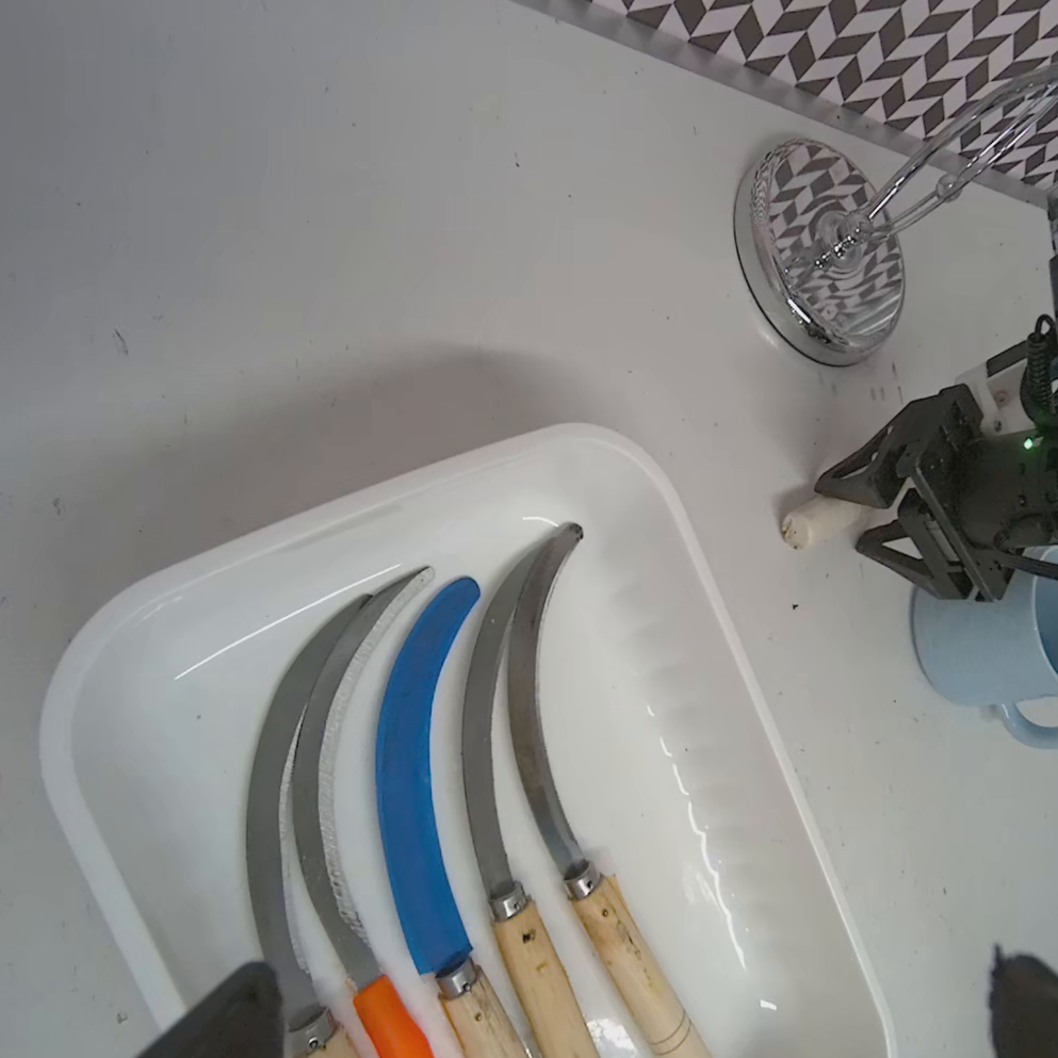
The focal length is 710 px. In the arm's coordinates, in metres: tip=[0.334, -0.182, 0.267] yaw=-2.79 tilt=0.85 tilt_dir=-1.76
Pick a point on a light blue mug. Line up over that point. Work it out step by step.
Light blue mug: at (1012, 643)
Going straight down, the gripper lands at: (298, 817)
Gap right in the image ≈ 0.390 m
Gap up in the image ≈ 0.085 m
Image right, in the arm's axes = (cos(yaw), sin(yaw)) = (cos(-2.79), sin(-2.79)) = (-0.939, -0.344)
Image up, in the arm's axes = (-sin(yaw), cos(yaw)) = (0.344, -0.939)
Move = gap right × image right + gap up × image up = 0.390 × (-0.939, -0.344) + 0.085 × (0.344, -0.939) = (-0.337, -0.214) m
Target = tip + move = (0.334, -0.182) + (-0.337, -0.214) = (-0.003, -0.396) m
Length of the move = √((-0.337)² + (-0.214)²) = 0.399 m
Already lined up (within 0.02 m)? 0.399 ≥ 0.02, so no
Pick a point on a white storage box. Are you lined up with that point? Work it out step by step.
White storage box: at (736, 775)
Going straight down, the gripper lands at: (298, 817)
Gap right in the image ≈ 0.207 m
Gap up in the image ≈ 0.013 m
Image right, in the arm's axes = (cos(yaw), sin(yaw)) = (cos(-2.79), sin(-2.79)) = (-0.939, -0.344)
Image up, in the arm's axes = (-sin(yaw), cos(yaw)) = (0.344, -0.939)
Move = gap right × image right + gap up × image up = 0.207 × (-0.939, -0.344) + 0.013 × (0.344, -0.939) = (-0.190, -0.083) m
Target = tip + move = (0.334, -0.182) + (-0.190, -0.083) = (0.144, -0.265) m
Length of the move = √((-0.190)² + (-0.083)²) = 0.207 m
Lined up (within 0.02 m)? 0.207 ≥ 0.02, so no
